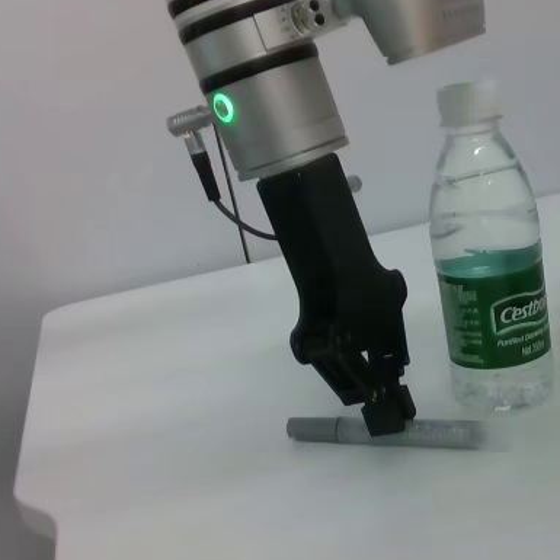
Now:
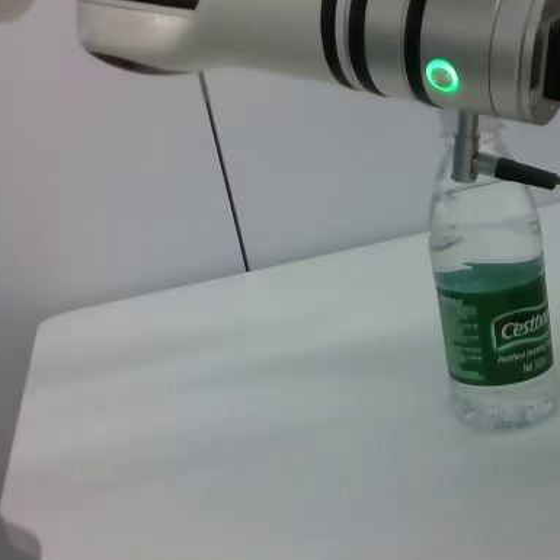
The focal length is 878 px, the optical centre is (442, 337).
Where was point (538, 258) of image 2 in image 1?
[536, 244]
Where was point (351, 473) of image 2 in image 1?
[356, 454]
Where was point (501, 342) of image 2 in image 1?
[500, 326]
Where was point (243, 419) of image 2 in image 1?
[249, 404]
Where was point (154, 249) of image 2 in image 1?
[157, 240]
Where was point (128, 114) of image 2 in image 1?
[130, 107]
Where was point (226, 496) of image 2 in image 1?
[235, 477]
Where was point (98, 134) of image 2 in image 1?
[100, 127]
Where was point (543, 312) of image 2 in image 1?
[541, 296]
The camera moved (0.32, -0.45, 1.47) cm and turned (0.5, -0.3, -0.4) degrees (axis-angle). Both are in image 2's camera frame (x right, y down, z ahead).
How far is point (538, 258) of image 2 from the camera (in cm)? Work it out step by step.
Match in image 1: (536, 244)
Lens distortion: small
Corrected for the turn = (536, 244) rotated by (-0.5, 0.3, 0.4) degrees = (541, 252)
Disparity in y = 252 - 258 = -6 px, too small to triangulate
Depth by eye ≈ 46.0 cm
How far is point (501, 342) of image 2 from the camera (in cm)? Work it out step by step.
Match in image 1: (500, 326)
Lens distortion: small
Corrected for the turn = (500, 326) rotated by (-0.5, 0.3, 0.4) degrees = (505, 334)
Disparity in y = 334 - 342 = -8 px, too small to triangulate
Depth by eye ≈ 45.8 cm
